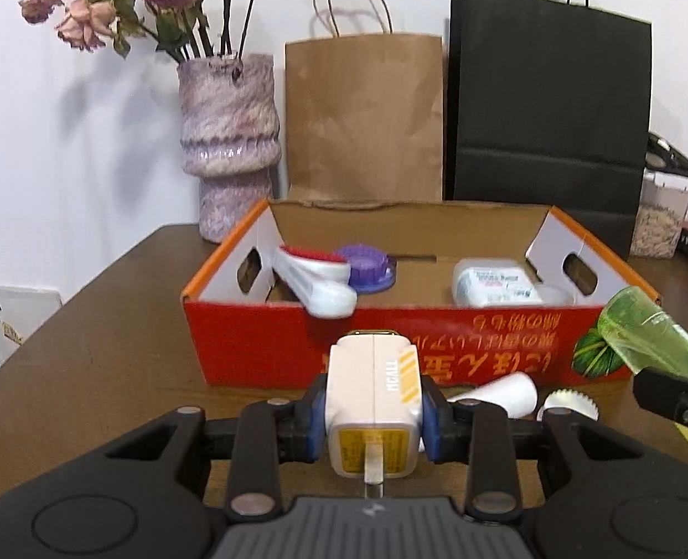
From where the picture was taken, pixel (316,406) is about 115 mm away.
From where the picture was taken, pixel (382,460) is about 119 mm away.
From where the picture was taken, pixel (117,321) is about 353 mm away.
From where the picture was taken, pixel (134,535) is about 47 mm away.
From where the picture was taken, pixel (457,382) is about 259 mm away.
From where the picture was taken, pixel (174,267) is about 463 mm away.
